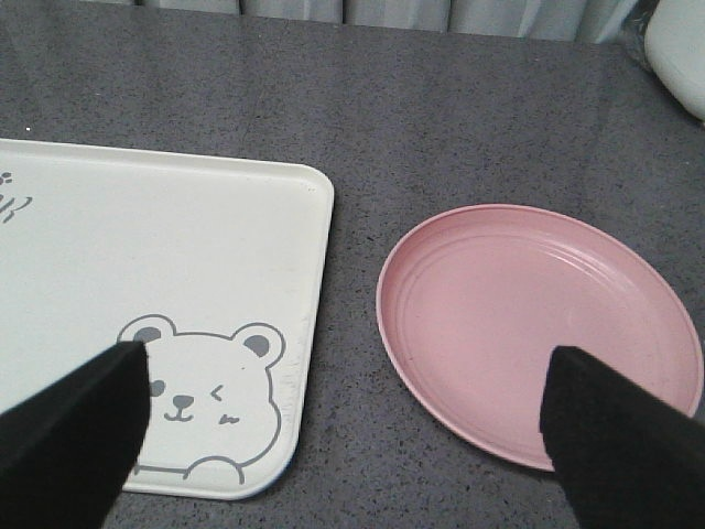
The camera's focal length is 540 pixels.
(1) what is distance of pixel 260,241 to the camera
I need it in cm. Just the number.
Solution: 40.8
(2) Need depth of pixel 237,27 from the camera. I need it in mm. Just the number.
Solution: 657
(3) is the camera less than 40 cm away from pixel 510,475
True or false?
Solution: true
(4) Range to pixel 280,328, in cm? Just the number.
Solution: 35.6
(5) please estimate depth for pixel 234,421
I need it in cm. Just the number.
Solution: 31.3
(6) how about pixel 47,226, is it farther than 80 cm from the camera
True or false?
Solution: false
